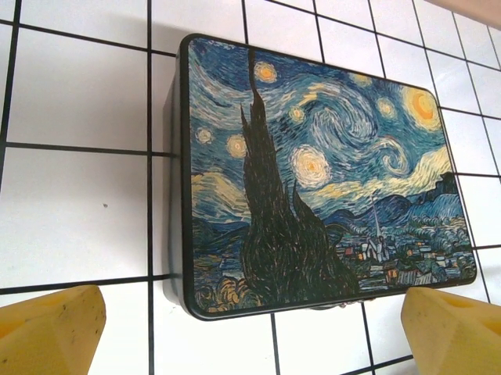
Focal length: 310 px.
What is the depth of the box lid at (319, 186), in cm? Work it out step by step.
Real size ≈ 17.4 cm
Endpoints: (304, 59), (333, 302)
Apparent size = √((333 - 304)² + (302 - 59)²) = 245 px
Depth = focal length · real size / apparent size = 310 · 17.4 / 245 = 22.0 cm
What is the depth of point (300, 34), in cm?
36.4
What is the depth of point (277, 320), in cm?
26.4
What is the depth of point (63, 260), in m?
0.21
